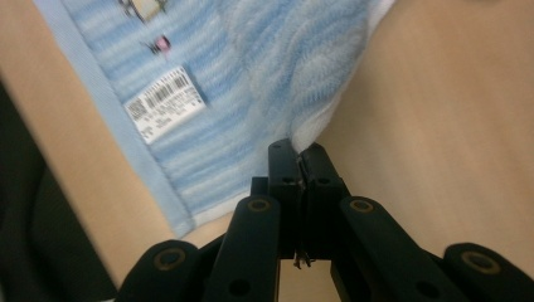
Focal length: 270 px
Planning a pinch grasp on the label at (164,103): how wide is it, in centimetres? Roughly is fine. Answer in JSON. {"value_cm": 3}
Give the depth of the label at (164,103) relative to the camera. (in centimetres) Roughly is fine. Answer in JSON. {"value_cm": 16}
